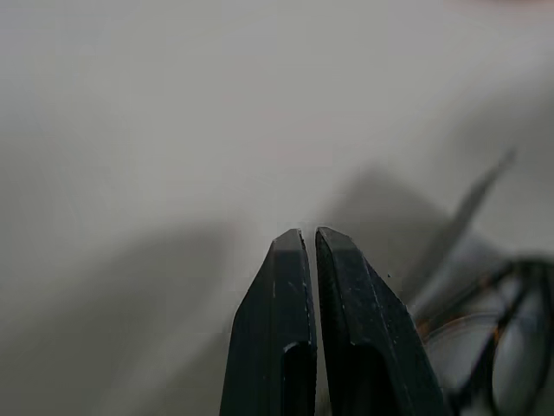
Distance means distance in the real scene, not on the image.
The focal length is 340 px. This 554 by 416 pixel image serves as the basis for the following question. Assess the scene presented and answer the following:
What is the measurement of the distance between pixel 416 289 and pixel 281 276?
0.086 m

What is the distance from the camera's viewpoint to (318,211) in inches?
5.62

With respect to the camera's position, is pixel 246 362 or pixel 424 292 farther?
pixel 424 292

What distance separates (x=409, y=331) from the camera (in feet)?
0.206

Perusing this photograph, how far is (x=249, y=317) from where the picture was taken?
6.6 centimetres

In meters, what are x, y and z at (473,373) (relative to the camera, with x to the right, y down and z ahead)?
(0.071, 0.060, 0.123)

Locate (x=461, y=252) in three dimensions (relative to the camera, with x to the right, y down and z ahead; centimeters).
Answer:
(7.8, 1.8, 14.5)

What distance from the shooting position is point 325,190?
0.148 meters

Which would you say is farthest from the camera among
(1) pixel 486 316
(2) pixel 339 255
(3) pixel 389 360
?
(1) pixel 486 316

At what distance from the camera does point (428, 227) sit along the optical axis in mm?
149

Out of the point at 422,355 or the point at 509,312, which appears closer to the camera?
the point at 422,355

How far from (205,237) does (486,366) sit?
116mm

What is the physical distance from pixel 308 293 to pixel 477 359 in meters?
0.100

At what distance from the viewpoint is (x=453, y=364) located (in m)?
0.123

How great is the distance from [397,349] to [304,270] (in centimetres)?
2.4

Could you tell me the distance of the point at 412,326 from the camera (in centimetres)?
6.4

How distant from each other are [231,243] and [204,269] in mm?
14

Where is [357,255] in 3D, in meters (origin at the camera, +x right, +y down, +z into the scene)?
(0.018, 0.010, 0.078)

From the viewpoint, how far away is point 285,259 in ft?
0.252

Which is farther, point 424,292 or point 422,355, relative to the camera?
point 424,292

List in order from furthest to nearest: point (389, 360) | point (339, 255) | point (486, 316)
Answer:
point (486, 316)
point (339, 255)
point (389, 360)

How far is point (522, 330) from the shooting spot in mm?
136
